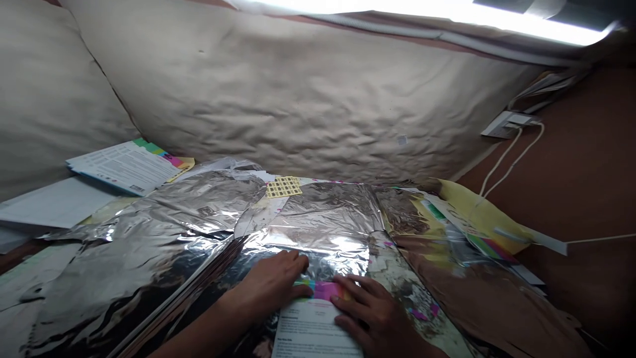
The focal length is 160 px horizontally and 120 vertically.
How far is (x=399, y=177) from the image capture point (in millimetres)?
656

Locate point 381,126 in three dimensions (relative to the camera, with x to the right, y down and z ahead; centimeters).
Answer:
(21.8, -21.5, 48.1)

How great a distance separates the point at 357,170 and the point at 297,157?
251mm

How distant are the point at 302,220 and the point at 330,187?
231mm

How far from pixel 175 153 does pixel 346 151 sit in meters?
0.643

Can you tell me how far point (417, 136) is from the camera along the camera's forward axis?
50.7 centimetres

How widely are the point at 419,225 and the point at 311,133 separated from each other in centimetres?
55.5

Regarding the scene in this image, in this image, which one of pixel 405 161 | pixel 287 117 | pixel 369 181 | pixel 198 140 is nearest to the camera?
pixel 287 117

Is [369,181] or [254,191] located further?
[369,181]

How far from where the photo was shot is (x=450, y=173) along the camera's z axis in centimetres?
63.1

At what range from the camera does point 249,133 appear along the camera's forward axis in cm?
50.9

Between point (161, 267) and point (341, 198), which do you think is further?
point (341, 198)

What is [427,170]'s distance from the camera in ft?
2.052

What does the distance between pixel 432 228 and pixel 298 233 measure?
0.478 m

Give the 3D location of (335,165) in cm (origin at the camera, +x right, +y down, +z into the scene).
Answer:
(9.7, -7.1, 60.5)

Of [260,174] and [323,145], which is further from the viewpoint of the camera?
[260,174]

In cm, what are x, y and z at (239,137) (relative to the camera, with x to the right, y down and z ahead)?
(-24.0, -18.5, 52.4)

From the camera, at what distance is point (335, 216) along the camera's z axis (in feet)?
1.606

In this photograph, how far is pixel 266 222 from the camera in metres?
0.435

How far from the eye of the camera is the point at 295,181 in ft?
2.056

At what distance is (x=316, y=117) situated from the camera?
46.3 cm

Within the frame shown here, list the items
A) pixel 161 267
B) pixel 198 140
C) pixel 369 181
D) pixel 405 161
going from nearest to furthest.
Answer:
pixel 161 267
pixel 198 140
pixel 405 161
pixel 369 181

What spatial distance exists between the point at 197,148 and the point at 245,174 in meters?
0.203
